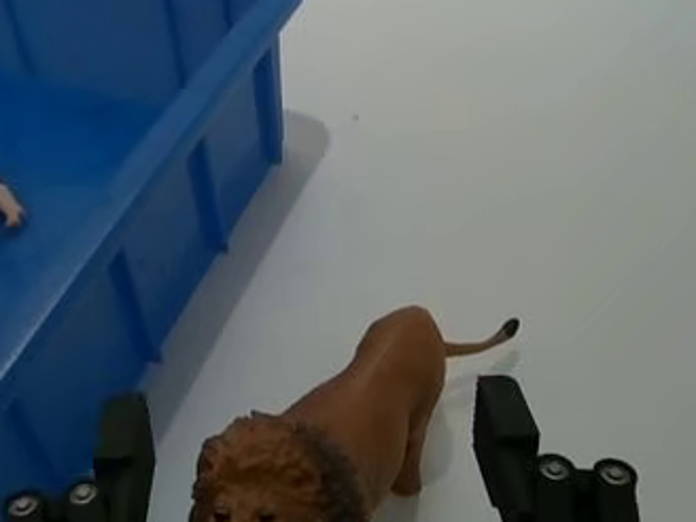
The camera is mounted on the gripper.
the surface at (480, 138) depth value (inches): 12.5
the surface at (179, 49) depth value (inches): 11.7
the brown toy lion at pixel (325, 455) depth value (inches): 6.4
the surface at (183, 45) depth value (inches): 11.7
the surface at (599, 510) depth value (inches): 5.9
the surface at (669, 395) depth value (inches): 9.6
